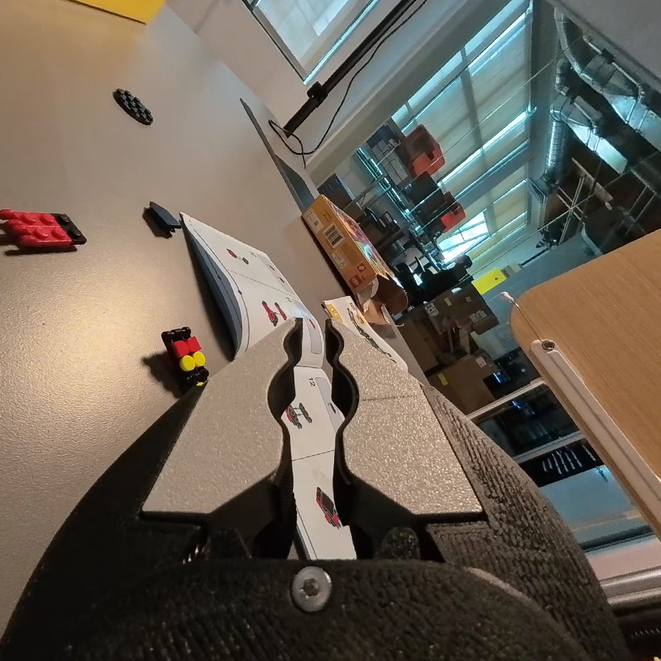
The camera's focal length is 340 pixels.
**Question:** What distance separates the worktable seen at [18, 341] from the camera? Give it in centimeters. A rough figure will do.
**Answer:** 12 cm

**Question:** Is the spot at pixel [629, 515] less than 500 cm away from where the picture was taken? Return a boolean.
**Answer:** True

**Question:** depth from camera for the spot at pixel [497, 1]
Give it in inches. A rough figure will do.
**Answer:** 118 in

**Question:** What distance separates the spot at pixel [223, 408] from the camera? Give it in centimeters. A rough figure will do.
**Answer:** 9 cm

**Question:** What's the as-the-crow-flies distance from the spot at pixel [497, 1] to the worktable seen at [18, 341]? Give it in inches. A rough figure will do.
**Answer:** 164 in

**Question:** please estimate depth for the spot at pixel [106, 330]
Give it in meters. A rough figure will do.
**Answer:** 0.15 m

